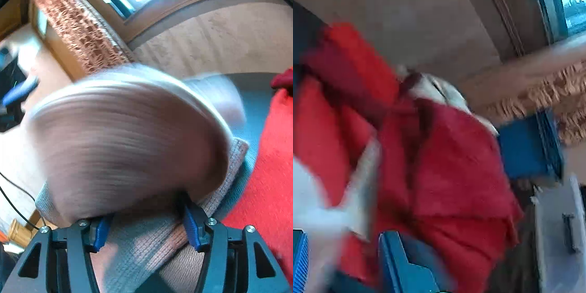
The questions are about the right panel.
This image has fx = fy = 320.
> Using depth, how far is the white plastic container @ column 563, row 243 from point column 356, row 161, in centimeters? Answer in a sentence.
distance from the white plastic container @ column 563, row 243 to point column 356, row 161 is roughly 75.0 cm
> What's the range from the camera to point column 461, row 195, in centimeters? Answer in a sentence.
From the viewpoint of this photo, point column 461, row 195 is 43.6 cm away.
> the depth at the white plastic container @ column 563, row 243, in centimeters? Answer in a sentence.
Along the camera's viewing axis, the white plastic container @ column 563, row 243 is 90.7 cm out.
> What depth would a depth sensor at the camera report for point column 356, row 161, in centimeters? Answer in a sentence.
The photo places point column 356, row 161 at a depth of 41.8 cm.
> distance from camera to point column 319, row 80, in centimeters? Answer in a sentence.
The range from the camera to point column 319, row 80 is 43.5 cm.
> Estimate the camera's range to point column 383, row 151. Answer in centimeters. Answer in a sentence.
Relative to the camera, point column 383, row 151 sits at a depth of 41.2 cm.
> Quick check: how far is point column 450, row 159 from point column 434, row 109, in centimeters? Answer in a sentence.
From point column 450, row 159 to point column 434, row 109 it is 7.0 cm.
